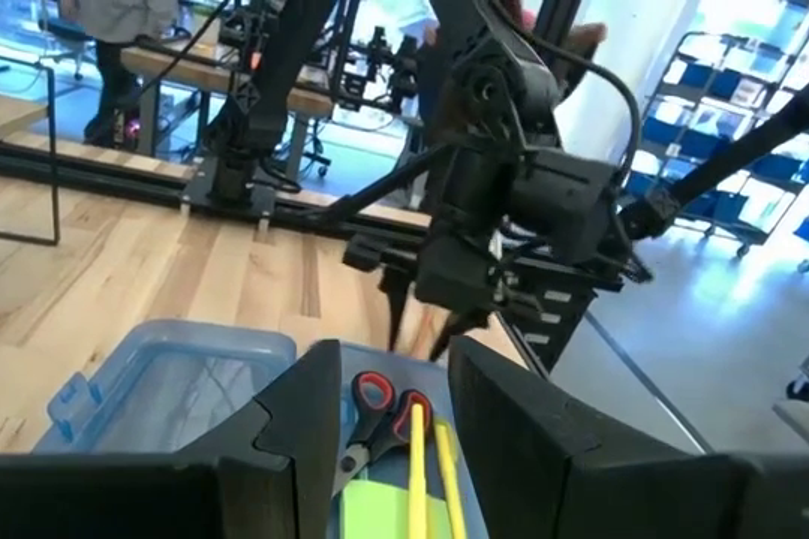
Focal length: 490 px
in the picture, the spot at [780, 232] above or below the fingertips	above
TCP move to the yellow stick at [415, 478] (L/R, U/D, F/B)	0.036 m right, then 0.195 m down, then 0.174 m forward
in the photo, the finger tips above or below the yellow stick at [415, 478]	above
